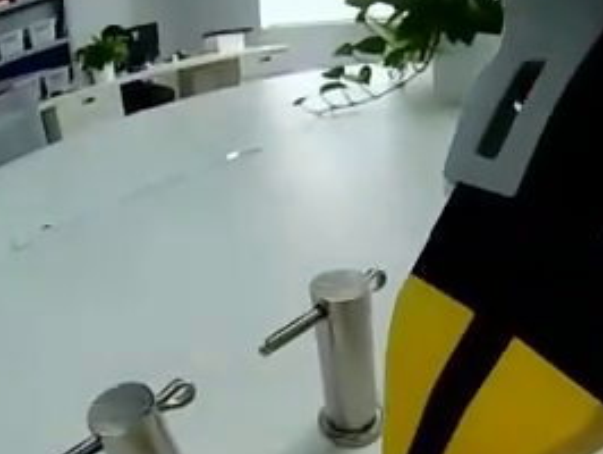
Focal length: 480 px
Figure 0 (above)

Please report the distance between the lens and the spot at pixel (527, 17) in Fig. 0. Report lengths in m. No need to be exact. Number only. 0.10
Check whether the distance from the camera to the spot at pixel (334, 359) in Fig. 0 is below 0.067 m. no
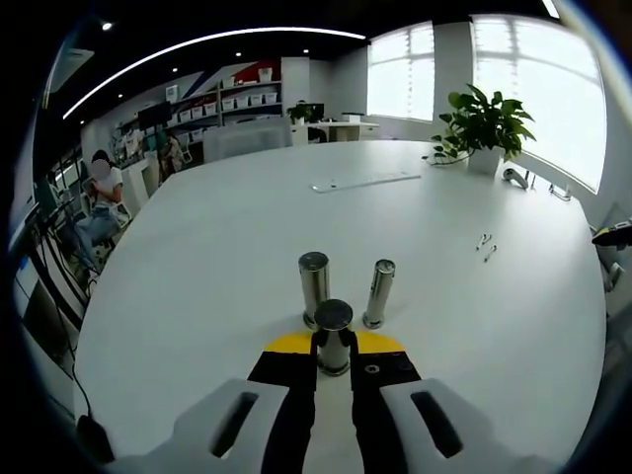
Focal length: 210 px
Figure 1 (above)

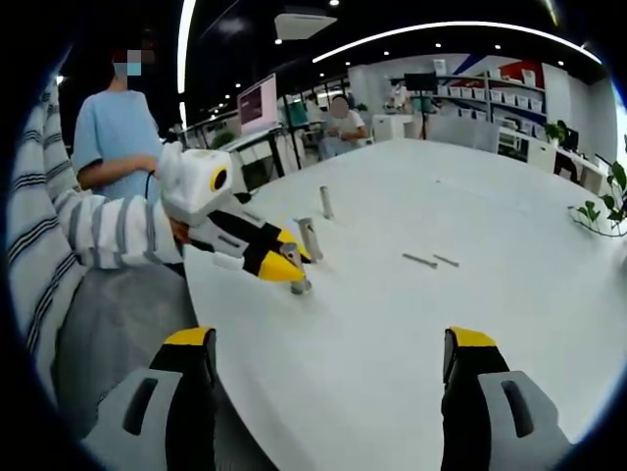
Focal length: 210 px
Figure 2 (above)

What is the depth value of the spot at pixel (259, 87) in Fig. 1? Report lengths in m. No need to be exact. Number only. 3.66
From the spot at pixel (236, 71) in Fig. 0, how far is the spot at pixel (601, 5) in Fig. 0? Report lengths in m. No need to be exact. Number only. 3.39
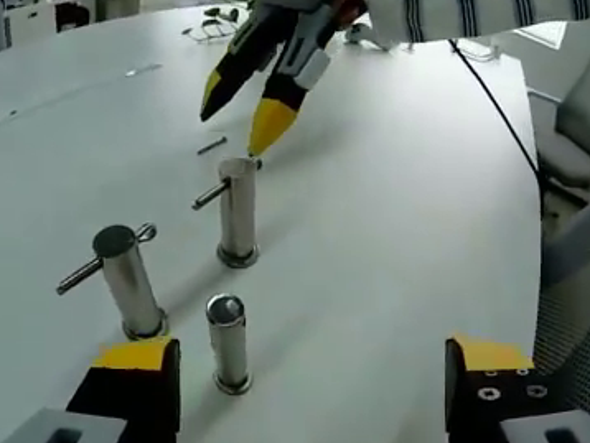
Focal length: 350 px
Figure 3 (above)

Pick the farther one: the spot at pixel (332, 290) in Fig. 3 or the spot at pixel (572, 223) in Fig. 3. spot at pixel (572, 223) in Fig. 3
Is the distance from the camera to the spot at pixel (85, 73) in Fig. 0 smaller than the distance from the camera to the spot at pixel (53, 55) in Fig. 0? yes
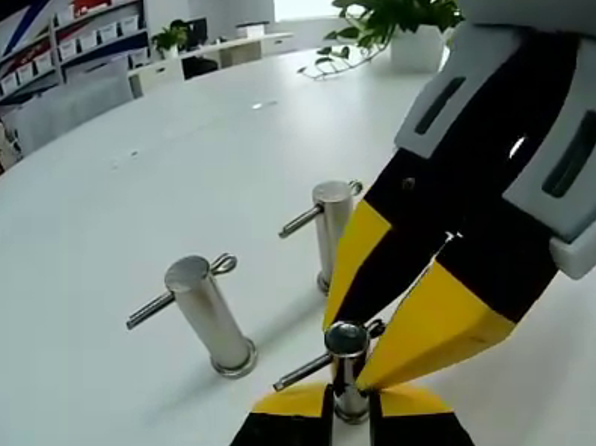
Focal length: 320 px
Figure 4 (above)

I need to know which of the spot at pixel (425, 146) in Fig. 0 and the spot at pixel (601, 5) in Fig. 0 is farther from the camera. spot at pixel (425, 146) in Fig. 0
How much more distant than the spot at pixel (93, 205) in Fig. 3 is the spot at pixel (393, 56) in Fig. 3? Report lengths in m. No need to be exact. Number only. 0.51
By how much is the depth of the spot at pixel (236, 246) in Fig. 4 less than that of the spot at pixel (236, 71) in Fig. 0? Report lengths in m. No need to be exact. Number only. 3.03
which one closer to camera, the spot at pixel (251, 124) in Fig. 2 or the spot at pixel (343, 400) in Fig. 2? spot at pixel (343, 400) in Fig. 2
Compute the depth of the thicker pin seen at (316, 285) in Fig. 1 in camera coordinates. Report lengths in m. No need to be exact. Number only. 0.14
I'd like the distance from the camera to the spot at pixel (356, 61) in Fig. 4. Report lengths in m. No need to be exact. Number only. 0.81
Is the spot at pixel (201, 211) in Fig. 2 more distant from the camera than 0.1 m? yes
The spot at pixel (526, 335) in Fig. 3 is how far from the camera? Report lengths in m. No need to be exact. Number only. 0.19
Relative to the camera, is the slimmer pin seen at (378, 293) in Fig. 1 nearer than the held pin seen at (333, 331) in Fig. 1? no
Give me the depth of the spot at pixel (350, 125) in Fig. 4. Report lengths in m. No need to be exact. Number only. 0.40
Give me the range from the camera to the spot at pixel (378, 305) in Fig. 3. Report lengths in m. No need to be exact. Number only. 0.20
